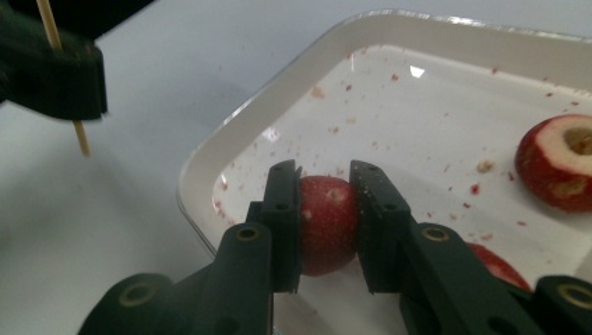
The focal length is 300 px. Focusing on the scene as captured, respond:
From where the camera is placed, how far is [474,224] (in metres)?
0.10

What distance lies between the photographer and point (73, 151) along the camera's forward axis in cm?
23.3

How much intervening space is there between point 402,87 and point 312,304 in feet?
0.36

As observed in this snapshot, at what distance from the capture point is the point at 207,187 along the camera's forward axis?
0.15 m

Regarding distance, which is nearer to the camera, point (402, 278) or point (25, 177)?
point (402, 278)

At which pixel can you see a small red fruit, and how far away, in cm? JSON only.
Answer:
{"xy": [328, 225], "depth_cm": 8.1}

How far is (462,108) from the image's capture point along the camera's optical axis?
0.427ft

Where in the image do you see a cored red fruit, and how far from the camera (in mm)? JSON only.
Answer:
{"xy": [559, 168], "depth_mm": 87}

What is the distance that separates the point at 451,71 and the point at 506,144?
49 mm

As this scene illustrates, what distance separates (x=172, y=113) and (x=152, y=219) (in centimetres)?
8.7

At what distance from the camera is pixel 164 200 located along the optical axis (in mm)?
165

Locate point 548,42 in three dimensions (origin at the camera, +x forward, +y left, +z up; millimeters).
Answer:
(119, -99, 49)

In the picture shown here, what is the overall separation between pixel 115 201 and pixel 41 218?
6.1 cm

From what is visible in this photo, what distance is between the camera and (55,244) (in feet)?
0.57

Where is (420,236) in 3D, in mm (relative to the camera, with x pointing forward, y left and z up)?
(65, -27, -15)

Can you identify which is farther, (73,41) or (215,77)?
(215,77)

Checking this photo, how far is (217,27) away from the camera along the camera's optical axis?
0.28 metres

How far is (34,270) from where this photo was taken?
16.9 cm

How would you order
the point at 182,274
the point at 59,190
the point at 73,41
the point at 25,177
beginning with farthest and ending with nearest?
the point at 25,177 > the point at 59,190 > the point at 182,274 > the point at 73,41
